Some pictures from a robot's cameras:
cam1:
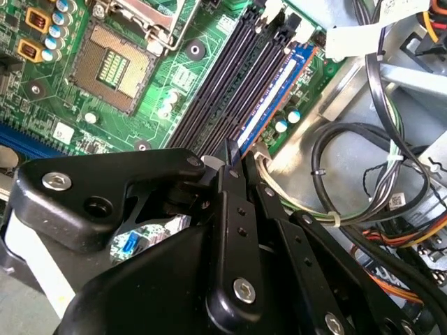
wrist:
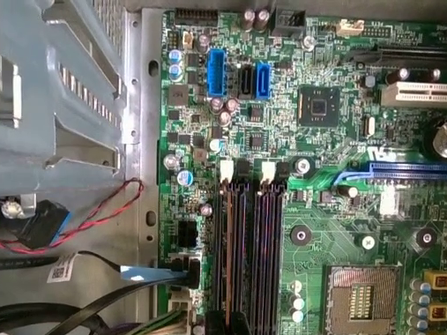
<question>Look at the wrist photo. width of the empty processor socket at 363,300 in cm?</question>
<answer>around 4 centimetres</answer>
